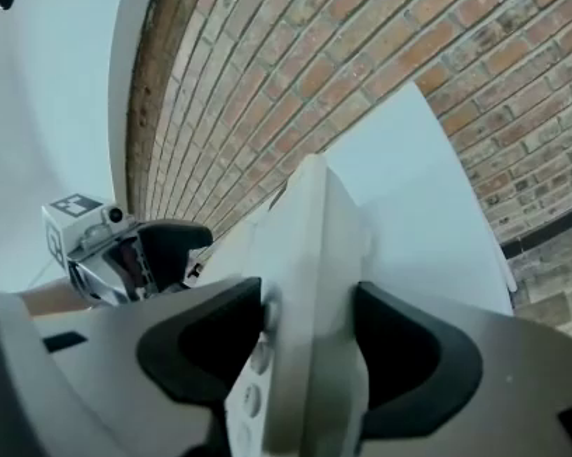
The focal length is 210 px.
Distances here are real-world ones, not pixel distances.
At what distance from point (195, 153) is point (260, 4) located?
0.58m

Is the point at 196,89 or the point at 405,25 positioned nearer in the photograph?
the point at 405,25

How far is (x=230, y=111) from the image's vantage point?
0.57 m

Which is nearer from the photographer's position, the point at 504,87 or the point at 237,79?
the point at 504,87

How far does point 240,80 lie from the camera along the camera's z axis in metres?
0.48

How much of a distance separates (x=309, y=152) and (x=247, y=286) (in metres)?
0.55

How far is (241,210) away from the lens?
3.080 ft

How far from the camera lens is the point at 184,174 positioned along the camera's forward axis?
0.92 meters

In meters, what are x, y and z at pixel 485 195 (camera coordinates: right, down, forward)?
(0.561, -0.065, 0.446)

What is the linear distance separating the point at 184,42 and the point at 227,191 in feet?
1.86

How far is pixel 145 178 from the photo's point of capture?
44.19 inches

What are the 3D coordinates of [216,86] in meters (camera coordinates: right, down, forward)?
(-0.217, -0.404, 0.525)

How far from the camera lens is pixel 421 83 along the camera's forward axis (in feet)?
1.06

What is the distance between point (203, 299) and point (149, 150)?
3.646ft

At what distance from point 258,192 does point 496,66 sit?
807 millimetres

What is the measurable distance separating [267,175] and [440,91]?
0.57 metres

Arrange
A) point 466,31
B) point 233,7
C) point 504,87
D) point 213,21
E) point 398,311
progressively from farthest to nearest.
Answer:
point 213,21 > point 233,7 > point 504,87 > point 466,31 > point 398,311

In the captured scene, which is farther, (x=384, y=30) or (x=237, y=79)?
(x=237, y=79)

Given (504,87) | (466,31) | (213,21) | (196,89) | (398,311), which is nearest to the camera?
(398,311)

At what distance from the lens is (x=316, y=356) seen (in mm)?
79

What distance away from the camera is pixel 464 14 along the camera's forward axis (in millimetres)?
183

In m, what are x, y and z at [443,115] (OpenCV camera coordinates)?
(0.355, -0.241, 0.353)

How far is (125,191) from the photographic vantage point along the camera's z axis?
127.8cm
